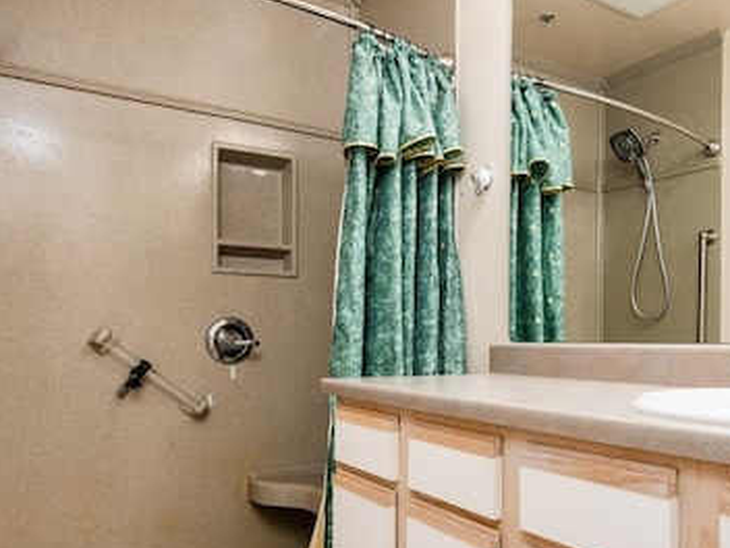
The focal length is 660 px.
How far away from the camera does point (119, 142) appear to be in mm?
2553

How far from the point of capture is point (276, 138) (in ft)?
9.25

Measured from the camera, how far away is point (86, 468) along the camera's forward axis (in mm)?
2516

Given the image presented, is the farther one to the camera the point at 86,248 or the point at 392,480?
the point at 86,248

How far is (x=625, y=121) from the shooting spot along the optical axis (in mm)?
1625

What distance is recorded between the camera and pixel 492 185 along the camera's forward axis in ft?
6.60

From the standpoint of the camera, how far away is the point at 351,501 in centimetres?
160

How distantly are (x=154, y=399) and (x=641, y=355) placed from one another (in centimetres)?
181

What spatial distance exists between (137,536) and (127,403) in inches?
18.5

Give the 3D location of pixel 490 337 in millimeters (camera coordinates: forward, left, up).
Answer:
(2028, -393, -193)

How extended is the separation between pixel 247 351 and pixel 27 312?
2.47ft

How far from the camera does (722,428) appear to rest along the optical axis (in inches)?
28.9

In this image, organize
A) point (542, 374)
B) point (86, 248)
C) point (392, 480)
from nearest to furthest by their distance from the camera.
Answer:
point (392, 480) < point (542, 374) < point (86, 248)

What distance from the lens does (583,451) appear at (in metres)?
0.94

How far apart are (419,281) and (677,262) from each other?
31.5 inches

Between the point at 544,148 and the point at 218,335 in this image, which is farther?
the point at 218,335

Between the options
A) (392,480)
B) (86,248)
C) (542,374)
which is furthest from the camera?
(86,248)

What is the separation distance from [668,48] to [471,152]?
743 mm

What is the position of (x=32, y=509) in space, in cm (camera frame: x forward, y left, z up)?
(245, 108, -77)

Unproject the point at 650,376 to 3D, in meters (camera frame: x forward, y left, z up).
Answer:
(1.47, -0.66, -0.24)

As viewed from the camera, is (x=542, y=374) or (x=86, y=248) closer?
(x=542, y=374)

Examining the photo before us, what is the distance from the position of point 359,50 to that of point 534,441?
1380mm

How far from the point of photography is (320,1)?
295cm
